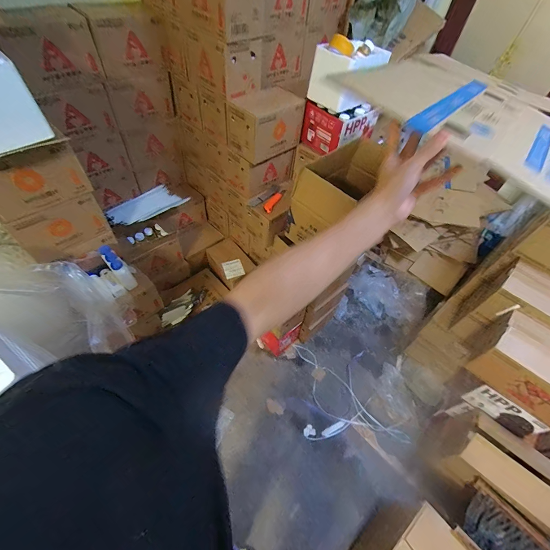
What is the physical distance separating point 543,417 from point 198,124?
1724 mm

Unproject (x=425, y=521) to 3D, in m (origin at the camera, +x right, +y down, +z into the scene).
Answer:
(0.485, 0.792, 0.893)

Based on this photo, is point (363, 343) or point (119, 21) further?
point (363, 343)

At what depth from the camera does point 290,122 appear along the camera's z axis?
1.094m

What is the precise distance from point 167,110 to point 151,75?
157mm

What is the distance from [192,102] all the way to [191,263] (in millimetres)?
770

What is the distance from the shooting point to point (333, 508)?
1196mm

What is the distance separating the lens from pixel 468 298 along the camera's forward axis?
134.3 cm

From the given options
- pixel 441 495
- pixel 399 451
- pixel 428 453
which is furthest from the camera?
pixel 399 451

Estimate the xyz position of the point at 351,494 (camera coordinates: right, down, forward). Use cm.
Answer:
(33.6, 96.5, 121.9)

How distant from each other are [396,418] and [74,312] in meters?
1.481

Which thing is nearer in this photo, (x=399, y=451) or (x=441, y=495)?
(x=441, y=495)

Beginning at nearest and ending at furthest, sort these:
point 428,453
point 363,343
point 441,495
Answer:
point 441,495 → point 428,453 → point 363,343

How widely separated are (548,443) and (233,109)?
1.914 metres

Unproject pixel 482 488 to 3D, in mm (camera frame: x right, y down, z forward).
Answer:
(717, 735, 956)

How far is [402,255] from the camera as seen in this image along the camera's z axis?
5.531 ft

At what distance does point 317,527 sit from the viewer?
115.2cm

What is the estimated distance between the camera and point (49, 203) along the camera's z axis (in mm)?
889

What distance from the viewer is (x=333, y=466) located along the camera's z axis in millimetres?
1283

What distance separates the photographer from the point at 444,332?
1.374 meters

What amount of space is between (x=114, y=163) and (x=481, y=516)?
1.983 metres

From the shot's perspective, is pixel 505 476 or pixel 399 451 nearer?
pixel 505 476

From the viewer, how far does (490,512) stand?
3.077 feet
